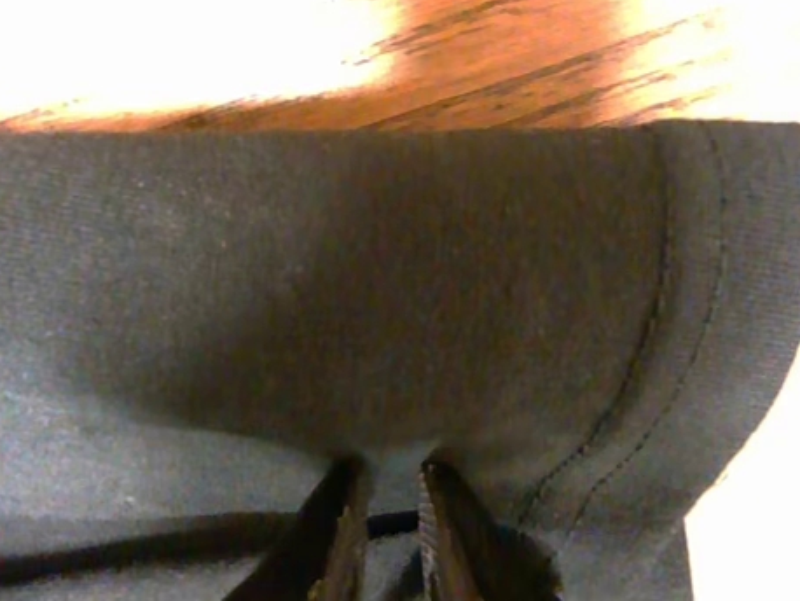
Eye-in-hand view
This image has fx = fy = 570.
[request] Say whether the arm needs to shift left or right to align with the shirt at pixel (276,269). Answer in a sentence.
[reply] Aligning the TCP with the shirt at pixel (276,269) requires a shift to the left.
